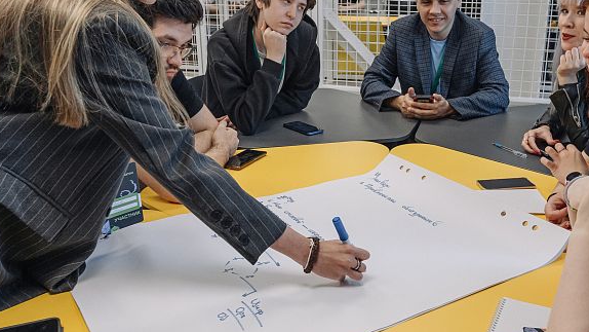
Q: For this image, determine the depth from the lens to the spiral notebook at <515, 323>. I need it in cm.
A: 117.1 centimeters
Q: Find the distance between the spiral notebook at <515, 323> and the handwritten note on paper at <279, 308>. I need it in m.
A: 0.382 meters
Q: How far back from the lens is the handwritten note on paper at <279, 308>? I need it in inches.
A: 46.7 inches
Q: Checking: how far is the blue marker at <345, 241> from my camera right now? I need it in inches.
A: 52.0 inches
